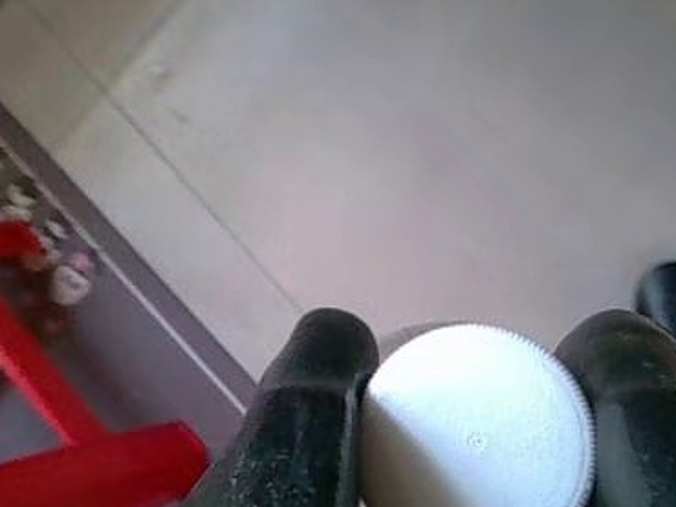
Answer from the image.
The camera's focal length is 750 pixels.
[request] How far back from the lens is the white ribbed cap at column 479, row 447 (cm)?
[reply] 7.6 centimetres.
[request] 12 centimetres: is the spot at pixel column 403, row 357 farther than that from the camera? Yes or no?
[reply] No
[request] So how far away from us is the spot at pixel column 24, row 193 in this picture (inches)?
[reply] Its depth is about 31.5 inches.
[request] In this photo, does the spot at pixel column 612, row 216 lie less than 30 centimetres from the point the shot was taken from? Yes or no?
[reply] No
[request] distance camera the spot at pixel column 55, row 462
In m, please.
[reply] The spot at pixel column 55, row 462 sits about 0.602 metres away.
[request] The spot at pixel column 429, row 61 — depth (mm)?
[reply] 654 millimetres, roughly.
